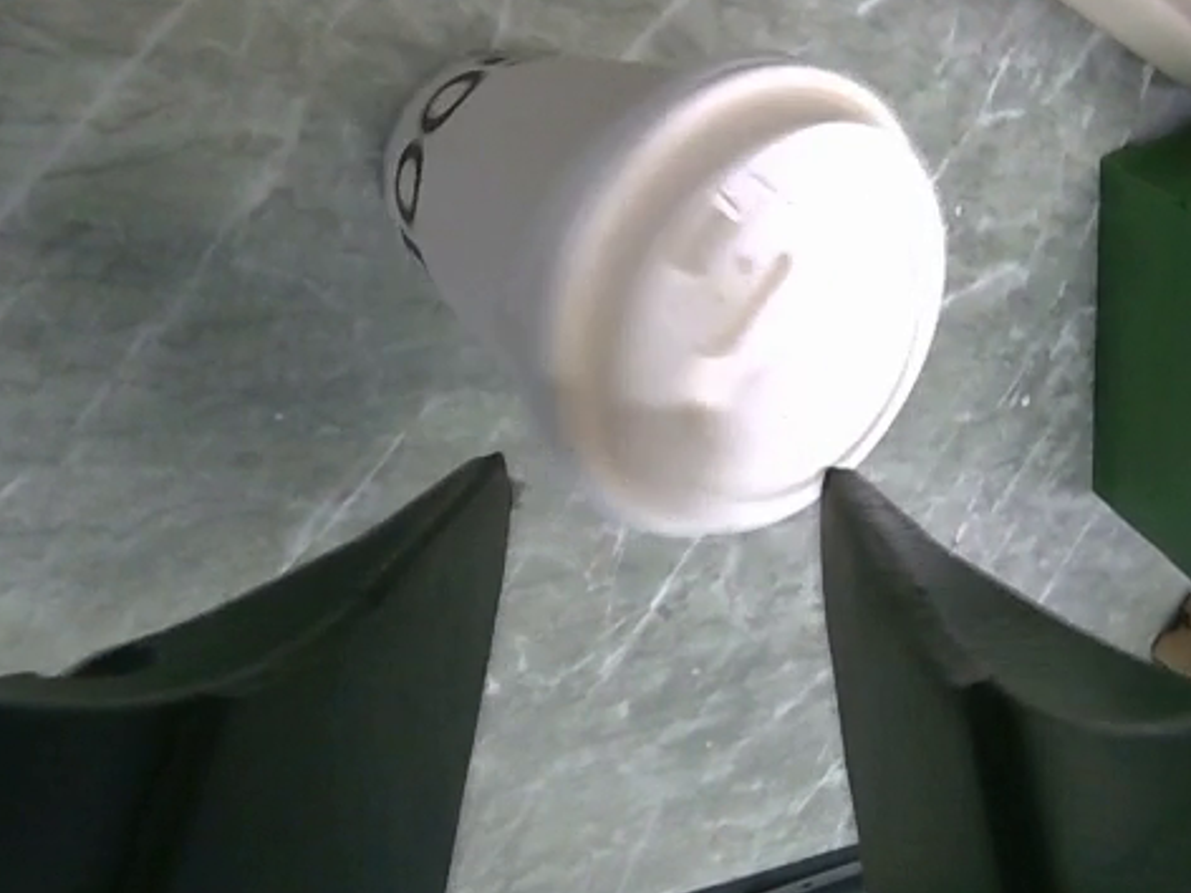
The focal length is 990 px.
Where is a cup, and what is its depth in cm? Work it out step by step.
Pixel: (697, 258)
Opposite edges: (512, 372), (878, 98)
Size in the image = sqrt((878 - 512)^2 + (372 - 98)^2) = 457 px
True size: about 7.7 cm
Depth = focal length * true size / size in the image = 990 * 7.7 / 457 = 16.7 cm
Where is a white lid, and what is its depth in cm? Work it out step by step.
Pixel: (770, 321)
Opposite edges: (630, 518), (907, 143)
Size in the image = sqrt((907 - 630)^2 + (518 - 143)^2) = 466 px
True size: about 8.0 cm
Depth = focal length * true size / size in the image = 990 * 8.0 / 466 = 17.0 cm
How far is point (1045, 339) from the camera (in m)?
0.47
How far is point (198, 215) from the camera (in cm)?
21.8
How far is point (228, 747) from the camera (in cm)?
6.4
